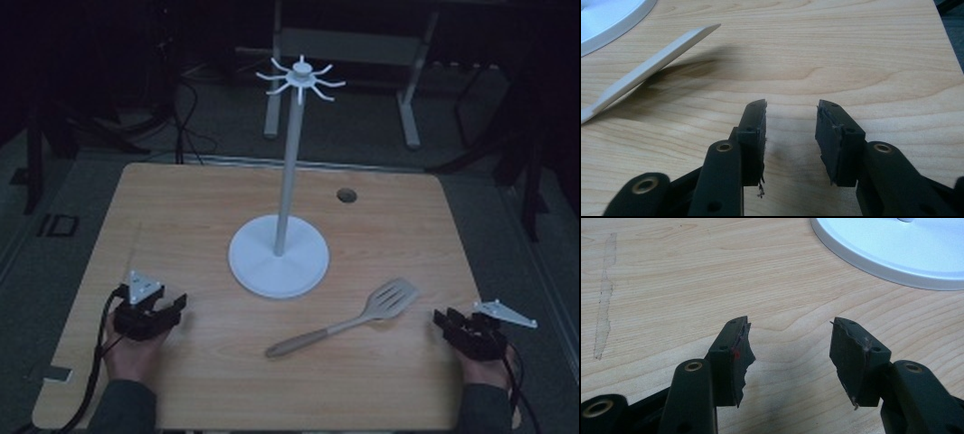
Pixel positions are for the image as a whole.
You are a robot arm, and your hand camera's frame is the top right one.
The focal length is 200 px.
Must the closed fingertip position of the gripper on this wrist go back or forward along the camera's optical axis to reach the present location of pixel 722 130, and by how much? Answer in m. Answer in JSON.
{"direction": "forward", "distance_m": 0.021}

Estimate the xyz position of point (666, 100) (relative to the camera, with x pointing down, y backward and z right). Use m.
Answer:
(-0.005, -0.156, -0.084)

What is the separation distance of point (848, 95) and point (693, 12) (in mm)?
205

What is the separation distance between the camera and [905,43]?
151 mm

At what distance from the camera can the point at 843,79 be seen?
0.141 meters

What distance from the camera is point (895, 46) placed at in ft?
0.497

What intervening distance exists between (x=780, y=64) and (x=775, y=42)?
1.11 inches

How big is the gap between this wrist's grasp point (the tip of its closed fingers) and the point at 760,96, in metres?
0.039

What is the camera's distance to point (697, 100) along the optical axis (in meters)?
0.151

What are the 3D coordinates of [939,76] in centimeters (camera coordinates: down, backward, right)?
(-2.1, -13.0, 11.2)

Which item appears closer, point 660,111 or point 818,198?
point 818,198

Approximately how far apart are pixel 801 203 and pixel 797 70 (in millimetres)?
94

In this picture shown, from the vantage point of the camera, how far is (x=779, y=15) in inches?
7.83

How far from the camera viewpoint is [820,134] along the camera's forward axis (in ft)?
0.307

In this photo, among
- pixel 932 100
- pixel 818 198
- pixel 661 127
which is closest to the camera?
pixel 818 198

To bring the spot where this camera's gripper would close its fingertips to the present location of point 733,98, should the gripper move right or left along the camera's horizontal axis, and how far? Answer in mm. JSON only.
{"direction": "left", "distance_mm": 38}

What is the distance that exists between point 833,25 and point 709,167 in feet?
0.547

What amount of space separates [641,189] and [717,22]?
19.4cm

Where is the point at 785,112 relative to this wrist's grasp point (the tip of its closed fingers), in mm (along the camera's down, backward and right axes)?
(-3, -20, 0)

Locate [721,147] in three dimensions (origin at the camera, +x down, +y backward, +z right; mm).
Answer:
(14, -72, -18)

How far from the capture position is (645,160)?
12.9cm

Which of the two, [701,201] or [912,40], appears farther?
[912,40]

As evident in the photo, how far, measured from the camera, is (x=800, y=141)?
12.0 centimetres

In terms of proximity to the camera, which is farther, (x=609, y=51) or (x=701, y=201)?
(x=609, y=51)

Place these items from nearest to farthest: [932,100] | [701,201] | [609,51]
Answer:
1. [701,201]
2. [932,100]
3. [609,51]

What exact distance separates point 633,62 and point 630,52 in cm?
2.0

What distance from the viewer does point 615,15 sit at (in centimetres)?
23.8
